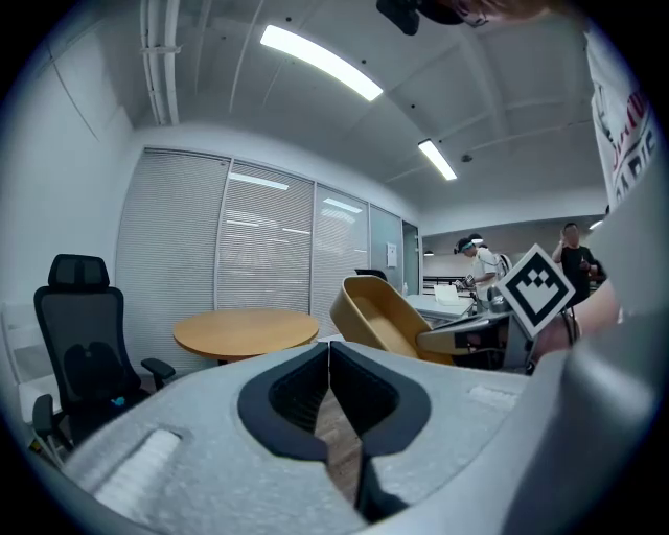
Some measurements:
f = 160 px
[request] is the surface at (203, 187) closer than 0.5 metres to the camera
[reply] No.
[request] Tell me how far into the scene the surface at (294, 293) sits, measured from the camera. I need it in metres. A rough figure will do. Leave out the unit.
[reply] 1.8
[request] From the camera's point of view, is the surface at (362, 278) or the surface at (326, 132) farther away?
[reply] surface at (326, 132)
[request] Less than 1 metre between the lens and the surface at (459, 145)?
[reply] No.
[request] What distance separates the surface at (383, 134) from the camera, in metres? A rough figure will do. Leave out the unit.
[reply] 2.3
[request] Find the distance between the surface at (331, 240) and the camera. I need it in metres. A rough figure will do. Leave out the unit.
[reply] 2.2
